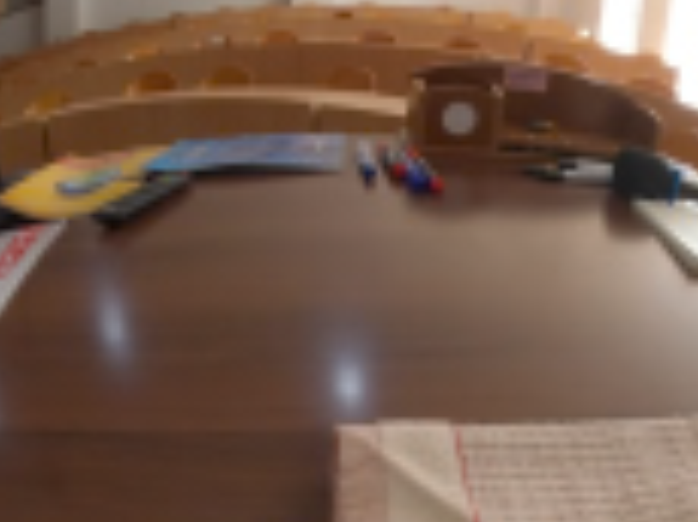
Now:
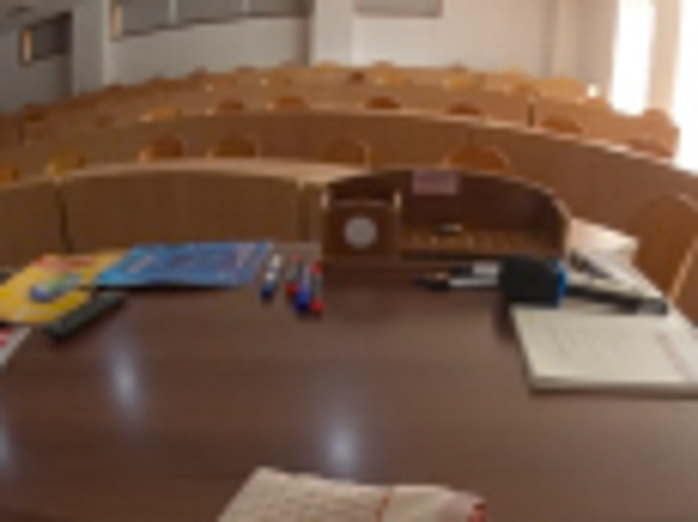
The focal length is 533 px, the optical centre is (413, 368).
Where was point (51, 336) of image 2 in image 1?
[102, 223]
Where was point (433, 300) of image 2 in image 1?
[543, 192]
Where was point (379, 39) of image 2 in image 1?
out of view
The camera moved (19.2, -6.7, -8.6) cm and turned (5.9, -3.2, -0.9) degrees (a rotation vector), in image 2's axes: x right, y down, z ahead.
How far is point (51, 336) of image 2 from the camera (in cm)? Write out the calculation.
In image 1: (102, 223)
Lens distortion: too large to triangulate
Depth ≈ 61.8 cm
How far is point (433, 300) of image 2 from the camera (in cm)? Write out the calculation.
In image 1: (543, 192)
Lens distortion: too large to triangulate
Depth ≈ 74.2 cm
